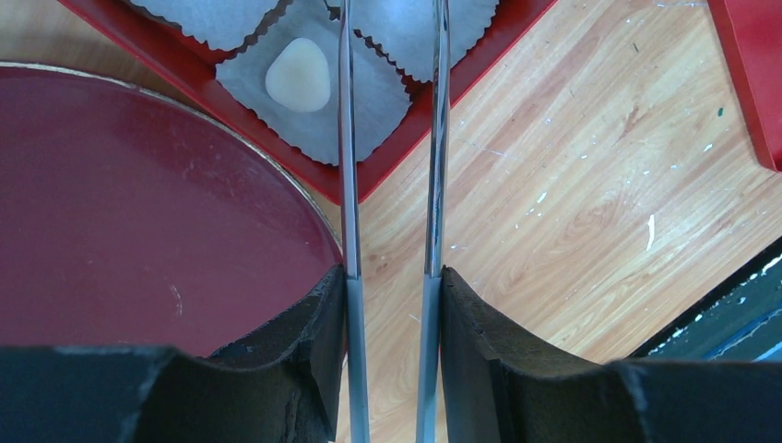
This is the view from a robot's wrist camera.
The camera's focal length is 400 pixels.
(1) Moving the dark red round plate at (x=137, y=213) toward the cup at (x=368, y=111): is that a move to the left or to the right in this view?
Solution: right
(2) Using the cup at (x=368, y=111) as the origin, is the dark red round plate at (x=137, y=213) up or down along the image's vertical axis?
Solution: down
